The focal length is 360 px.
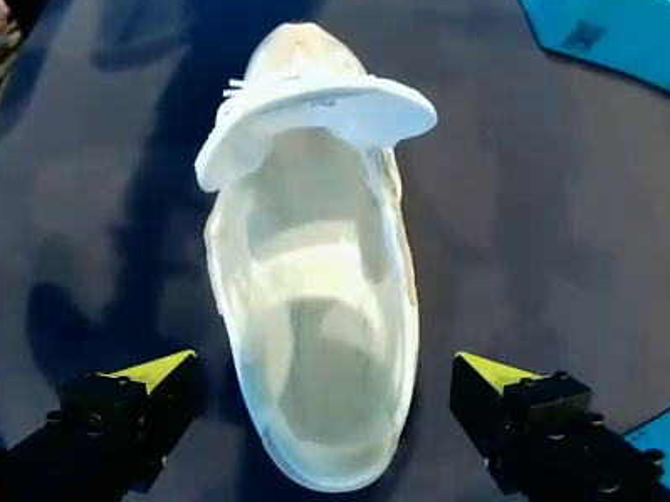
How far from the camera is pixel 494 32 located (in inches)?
11.26

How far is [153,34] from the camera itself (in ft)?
0.896

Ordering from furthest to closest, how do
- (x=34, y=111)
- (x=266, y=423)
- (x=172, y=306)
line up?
1. (x=34, y=111)
2. (x=172, y=306)
3. (x=266, y=423)

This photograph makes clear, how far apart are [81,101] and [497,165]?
39.1 centimetres

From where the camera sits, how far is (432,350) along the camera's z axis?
23.9 cm

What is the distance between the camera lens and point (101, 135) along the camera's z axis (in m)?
0.255

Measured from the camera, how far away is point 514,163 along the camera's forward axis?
263 millimetres

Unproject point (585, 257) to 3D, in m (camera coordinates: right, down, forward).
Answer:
(0.218, 0.009, 0.253)

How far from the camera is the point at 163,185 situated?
25.0cm

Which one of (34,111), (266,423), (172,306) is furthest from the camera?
(34,111)

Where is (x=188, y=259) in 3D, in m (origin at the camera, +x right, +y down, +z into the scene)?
(-0.106, 0.007, 0.242)

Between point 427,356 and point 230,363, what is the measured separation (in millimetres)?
138

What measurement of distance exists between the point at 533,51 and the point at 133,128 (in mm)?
399

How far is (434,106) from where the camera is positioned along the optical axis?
0.268 metres

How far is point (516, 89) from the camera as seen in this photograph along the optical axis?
0.275m

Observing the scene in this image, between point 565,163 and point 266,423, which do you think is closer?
point 266,423

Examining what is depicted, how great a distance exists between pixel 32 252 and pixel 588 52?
60.4 cm

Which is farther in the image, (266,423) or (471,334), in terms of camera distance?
(471,334)

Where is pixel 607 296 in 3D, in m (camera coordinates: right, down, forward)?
(0.245, 0.045, 0.249)

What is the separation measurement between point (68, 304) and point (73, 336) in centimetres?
2.7

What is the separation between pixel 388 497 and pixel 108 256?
28.7cm

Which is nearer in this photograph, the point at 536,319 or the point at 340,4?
the point at 536,319

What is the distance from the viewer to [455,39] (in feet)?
0.923
